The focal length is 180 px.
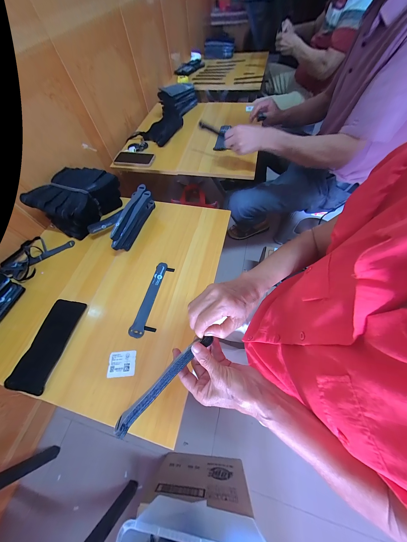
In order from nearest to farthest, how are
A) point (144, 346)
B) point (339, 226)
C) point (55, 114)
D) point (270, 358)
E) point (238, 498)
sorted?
point (339, 226), point (270, 358), point (144, 346), point (238, 498), point (55, 114)

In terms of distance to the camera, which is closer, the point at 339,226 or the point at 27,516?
the point at 339,226

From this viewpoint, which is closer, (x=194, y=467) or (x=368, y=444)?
(x=368, y=444)

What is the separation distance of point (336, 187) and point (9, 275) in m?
1.159

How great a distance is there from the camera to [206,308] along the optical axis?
0.240 meters

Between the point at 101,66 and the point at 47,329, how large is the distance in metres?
0.962

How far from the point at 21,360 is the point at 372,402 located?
612 millimetres

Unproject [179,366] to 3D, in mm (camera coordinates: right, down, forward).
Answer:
(-34, 137, 253)

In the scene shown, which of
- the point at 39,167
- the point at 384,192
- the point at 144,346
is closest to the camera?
the point at 384,192

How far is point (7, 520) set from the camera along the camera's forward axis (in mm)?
610

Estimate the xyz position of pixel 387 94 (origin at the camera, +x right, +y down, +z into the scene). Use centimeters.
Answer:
(44.9, -43.2, 43.1)

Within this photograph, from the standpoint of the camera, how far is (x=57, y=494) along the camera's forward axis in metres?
0.658

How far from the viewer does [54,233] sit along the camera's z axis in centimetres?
58.4

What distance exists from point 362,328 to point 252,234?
39.33 inches

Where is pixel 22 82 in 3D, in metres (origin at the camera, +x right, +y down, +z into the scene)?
(-0.521, -0.542, 0.508)

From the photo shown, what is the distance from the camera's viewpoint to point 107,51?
691 mm

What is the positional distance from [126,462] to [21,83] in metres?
1.351

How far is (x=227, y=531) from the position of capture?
1.125 ft

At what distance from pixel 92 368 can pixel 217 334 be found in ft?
1.028

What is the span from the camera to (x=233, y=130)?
1.911ft

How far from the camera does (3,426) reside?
63.9 cm

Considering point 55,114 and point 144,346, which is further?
point 55,114

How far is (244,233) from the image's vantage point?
1.126 metres
